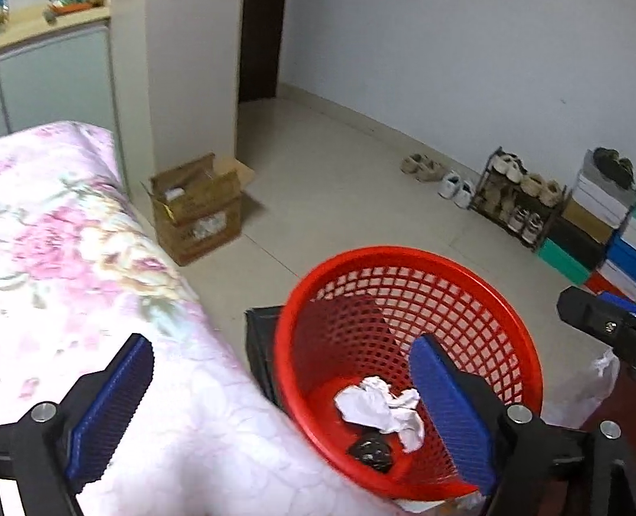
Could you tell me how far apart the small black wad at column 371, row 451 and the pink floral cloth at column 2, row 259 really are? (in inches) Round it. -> 14 inches.
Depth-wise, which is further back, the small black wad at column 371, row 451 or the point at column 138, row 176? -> The point at column 138, row 176.
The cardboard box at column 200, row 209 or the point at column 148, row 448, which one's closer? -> The point at column 148, row 448.
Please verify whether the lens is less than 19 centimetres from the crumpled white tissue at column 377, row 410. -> Nope.
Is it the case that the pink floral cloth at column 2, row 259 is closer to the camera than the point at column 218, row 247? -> Yep.
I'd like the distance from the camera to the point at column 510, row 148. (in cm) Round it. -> 160 centimetres.
